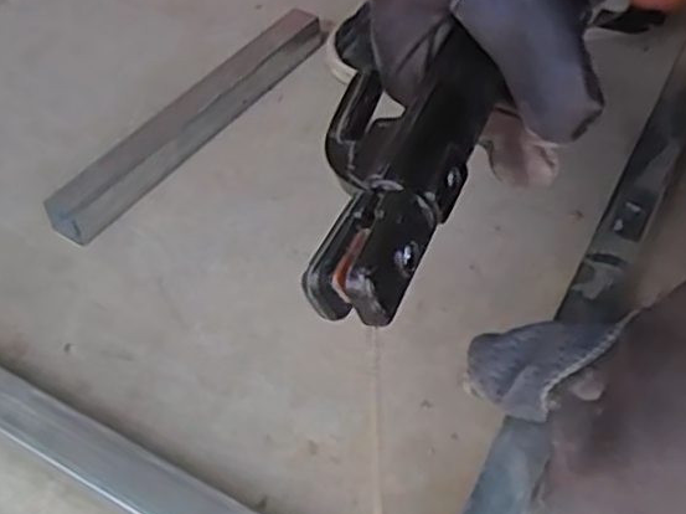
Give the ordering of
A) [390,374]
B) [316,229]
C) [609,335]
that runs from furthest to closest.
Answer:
1. [316,229]
2. [390,374]
3. [609,335]

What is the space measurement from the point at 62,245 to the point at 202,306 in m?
0.10

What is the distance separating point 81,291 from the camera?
464 millimetres

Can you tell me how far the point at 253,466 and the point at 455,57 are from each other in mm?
212

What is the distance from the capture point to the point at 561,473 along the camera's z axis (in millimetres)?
304

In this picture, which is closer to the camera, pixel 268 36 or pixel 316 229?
pixel 316 229

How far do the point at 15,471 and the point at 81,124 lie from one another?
9.76 inches

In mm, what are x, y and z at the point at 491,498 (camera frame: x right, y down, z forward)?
(61, 98, 340)

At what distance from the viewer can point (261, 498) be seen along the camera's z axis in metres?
0.38

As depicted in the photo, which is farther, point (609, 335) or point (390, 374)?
point (390, 374)

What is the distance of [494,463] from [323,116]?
0.28 m

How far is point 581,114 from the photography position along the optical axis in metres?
0.30

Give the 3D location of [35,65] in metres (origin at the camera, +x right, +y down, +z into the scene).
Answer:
(-0.231, -0.145, 0.609)

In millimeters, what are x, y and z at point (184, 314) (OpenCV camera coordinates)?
(-86, 31, 450)

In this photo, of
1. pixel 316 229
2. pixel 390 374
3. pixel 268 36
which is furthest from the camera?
pixel 268 36

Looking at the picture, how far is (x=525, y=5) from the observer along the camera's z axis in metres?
0.29

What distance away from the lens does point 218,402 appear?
0.41 m

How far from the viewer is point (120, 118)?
560 millimetres

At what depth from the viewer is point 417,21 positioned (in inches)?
12.26

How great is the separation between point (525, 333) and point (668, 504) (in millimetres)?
94

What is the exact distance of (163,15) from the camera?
638mm

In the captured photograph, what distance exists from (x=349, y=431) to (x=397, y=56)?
0.18 meters
